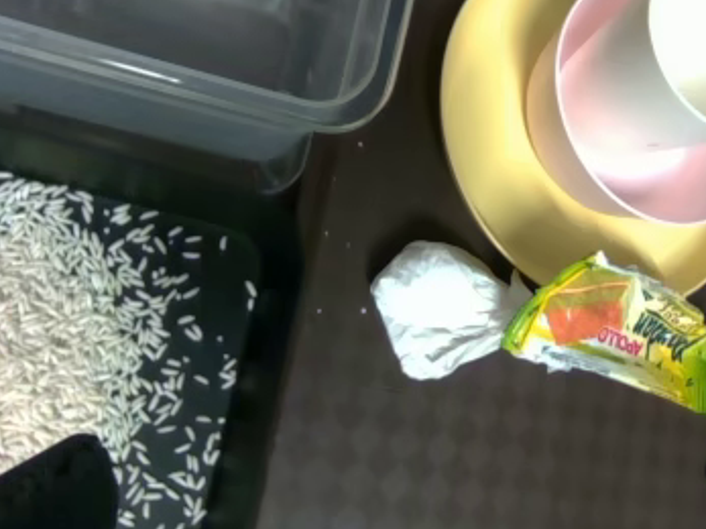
Which ways, and how much each, should the gripper shift so its fingertips land on the white cup?

right: 0.108 meters, up: 0.012 meters, forward: 0.192 meters

Please estimate the fingertips' distance from the snack wrapper at (603, 322).

about 0.211 meters

